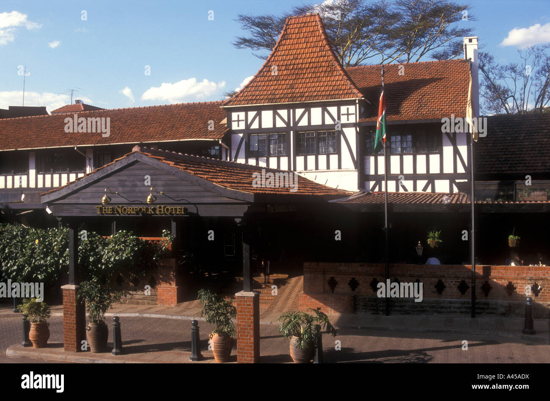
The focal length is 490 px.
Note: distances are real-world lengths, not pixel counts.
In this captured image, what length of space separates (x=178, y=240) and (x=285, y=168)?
5.96 m

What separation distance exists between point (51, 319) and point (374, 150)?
42.2ft

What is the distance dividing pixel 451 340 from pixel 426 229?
7681 mm

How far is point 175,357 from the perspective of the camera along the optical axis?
1009 centimetres

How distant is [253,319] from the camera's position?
30.2 feet

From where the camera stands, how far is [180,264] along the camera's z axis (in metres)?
15.6

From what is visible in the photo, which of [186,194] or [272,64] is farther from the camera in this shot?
[272,64]

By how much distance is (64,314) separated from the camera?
10.6m

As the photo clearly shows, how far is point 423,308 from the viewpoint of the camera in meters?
13.3

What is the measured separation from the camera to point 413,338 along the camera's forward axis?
11.3 m

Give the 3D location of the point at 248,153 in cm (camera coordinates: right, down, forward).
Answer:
(-110, -195, 2034)

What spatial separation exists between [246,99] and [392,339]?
12.7 m

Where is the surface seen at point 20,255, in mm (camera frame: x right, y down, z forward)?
(-8277, 1785, 15883)

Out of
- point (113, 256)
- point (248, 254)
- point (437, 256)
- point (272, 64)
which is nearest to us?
point (248, 254)

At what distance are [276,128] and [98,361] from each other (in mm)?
12503

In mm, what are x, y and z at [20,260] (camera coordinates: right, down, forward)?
(-8139, 1931, 15617)

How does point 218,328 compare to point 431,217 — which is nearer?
point 218,328

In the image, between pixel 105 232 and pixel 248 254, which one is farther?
pixel 105 232

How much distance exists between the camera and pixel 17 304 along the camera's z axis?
53.1 ft

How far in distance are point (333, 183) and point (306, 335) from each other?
35.7 ft

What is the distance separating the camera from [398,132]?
63.3ft

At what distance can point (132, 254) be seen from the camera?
48.1 ft

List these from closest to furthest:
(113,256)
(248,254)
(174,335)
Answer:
1. (248,254)
2. (174,335)
3. (113,256)
